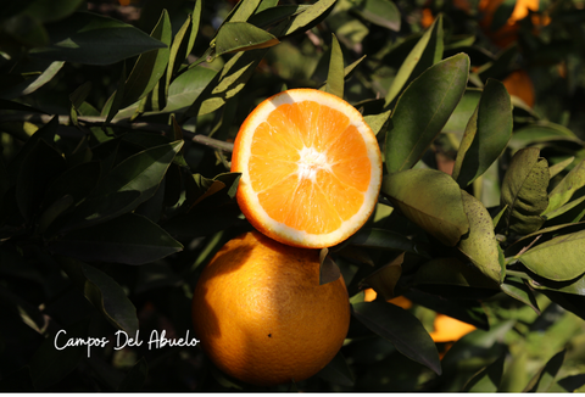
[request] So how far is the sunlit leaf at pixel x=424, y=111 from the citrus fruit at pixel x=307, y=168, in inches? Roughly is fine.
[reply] roughly 3 inches
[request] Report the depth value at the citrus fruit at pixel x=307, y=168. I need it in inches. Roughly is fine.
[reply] roughly 12 inches
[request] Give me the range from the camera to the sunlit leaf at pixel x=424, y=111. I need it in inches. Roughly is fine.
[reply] roughly 12 inches
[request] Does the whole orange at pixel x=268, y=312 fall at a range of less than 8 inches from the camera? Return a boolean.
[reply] false
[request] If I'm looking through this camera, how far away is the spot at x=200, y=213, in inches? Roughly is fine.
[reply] roughly 12 inches
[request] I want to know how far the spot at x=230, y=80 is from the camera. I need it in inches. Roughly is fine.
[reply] roughly 12 inches
